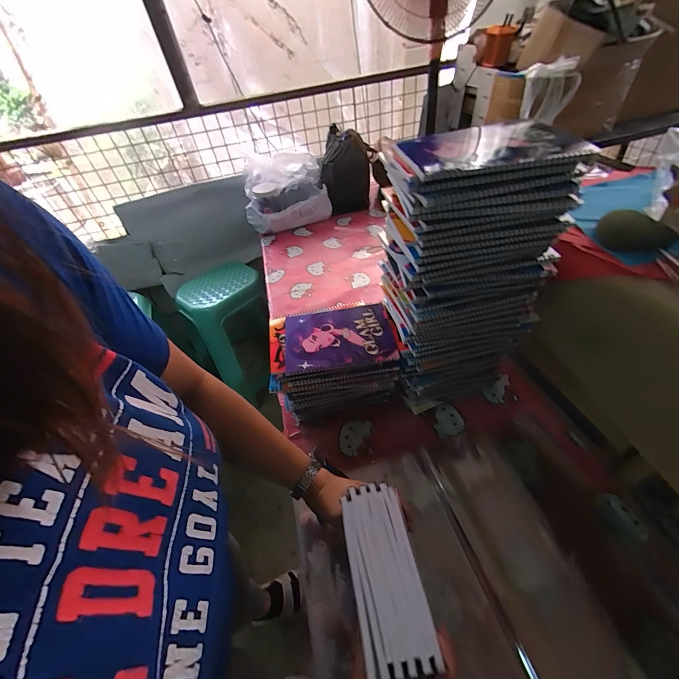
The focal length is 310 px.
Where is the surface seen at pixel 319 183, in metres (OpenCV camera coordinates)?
(-0.085, -0.664, 1.332)

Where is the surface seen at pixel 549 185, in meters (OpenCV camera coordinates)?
(0.246, -0.180, 0.367)

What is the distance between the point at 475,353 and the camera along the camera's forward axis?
576 millimetres

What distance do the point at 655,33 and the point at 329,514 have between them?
1.578 metres

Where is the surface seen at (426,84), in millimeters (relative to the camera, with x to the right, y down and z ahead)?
(348, -1025, 1257)

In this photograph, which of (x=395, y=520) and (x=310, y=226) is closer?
(x=395, y=520)

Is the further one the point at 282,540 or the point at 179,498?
the point at 282,540

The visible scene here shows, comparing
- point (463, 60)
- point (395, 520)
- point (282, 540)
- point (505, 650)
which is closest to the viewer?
point (395, 520)

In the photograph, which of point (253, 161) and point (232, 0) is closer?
point (253, 161)

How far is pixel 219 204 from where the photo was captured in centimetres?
133.0

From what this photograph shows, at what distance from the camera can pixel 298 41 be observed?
5.599 ft

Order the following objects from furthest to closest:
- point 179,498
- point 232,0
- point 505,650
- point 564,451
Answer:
1. point 232,0
2. point 564,451
3. point 505,650
4. point 179,498

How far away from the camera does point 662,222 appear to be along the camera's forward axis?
1.431 ft

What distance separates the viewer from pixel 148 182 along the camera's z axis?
4.157 ft

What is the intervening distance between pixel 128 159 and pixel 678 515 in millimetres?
1757

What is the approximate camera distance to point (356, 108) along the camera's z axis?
1326mm

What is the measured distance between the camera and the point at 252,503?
123.9 centimetres

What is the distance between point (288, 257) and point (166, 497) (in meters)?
0.984

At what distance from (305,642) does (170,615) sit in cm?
99.9

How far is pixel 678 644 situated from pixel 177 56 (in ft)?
5.616

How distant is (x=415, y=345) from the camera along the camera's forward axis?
0.524 meters

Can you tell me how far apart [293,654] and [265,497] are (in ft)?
1.596

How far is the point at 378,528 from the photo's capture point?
13.37 inches
